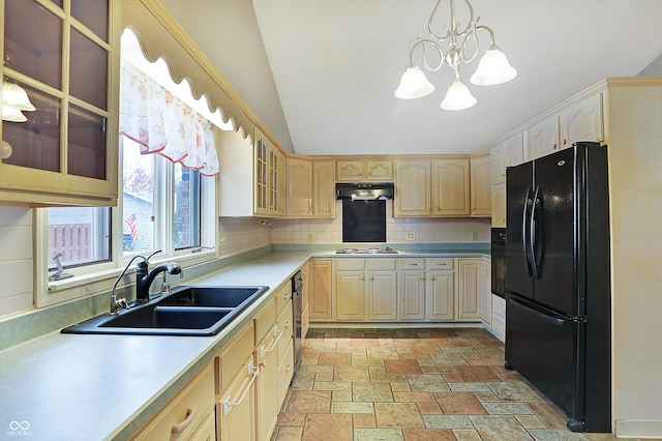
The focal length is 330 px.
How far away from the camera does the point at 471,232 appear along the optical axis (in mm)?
4508

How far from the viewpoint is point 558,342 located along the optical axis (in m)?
2.18

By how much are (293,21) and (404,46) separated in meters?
0.98

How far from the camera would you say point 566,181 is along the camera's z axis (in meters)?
2.11

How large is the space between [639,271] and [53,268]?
10.1 feet

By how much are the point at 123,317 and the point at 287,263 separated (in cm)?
179

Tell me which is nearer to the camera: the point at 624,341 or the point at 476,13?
the point at 624,341

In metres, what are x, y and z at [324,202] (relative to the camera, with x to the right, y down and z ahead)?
(-0.09, -0.24, 4.34)

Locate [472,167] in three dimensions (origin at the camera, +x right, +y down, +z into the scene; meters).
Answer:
(1.83, -0.69, 4.25)

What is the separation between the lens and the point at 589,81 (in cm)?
316

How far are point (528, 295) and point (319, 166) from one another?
9.12 feet

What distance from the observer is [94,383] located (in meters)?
0.80

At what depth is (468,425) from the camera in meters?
2.11

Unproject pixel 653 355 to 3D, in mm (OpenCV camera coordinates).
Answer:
(1965, 823, 2000)

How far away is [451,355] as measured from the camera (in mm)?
3213

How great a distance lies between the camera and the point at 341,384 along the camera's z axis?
2639mm

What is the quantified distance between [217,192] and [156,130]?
111 cm

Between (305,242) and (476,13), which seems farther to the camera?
(305,242)

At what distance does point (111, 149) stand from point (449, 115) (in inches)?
137

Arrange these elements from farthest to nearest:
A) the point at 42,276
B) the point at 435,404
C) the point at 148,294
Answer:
1. the point at 435,404
2. the point at 148,294
3. the point at 42,276

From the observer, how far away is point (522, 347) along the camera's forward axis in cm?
261

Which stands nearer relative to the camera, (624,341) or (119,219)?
(119,219)

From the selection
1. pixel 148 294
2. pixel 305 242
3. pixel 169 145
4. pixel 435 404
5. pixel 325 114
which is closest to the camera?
pixel 148 294
